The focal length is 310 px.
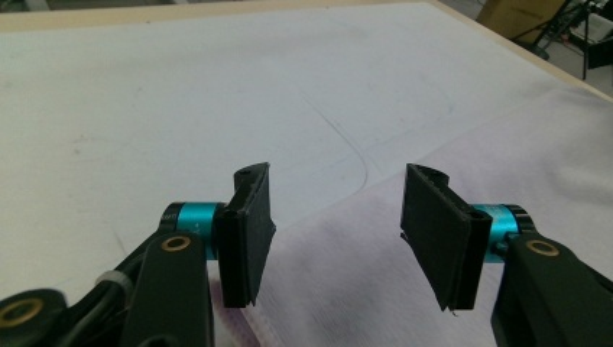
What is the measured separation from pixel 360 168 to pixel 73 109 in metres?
0.178

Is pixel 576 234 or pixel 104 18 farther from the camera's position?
pixel 104 18

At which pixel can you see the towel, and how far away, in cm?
(450, 165), 22.1 cm

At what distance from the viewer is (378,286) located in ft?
0.491

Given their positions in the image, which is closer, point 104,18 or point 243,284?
point 243,284

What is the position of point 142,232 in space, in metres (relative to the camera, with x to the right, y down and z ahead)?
(-0.076, 0.027, 0.144)

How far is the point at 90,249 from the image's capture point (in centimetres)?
13.4

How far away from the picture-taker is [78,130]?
17.5 centimetres

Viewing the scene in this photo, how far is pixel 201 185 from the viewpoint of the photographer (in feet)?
0.548

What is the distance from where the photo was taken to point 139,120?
0.622 feet

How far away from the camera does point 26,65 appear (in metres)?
0.201

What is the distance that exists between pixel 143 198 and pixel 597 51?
345.4 centimetres

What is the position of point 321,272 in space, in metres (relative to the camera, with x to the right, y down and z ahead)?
(0.007, 0.047, 0.148)

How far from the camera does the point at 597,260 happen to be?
191 mm

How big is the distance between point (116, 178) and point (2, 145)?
2.37 inches

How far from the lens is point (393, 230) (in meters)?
0.174

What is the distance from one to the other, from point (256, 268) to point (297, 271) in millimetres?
69
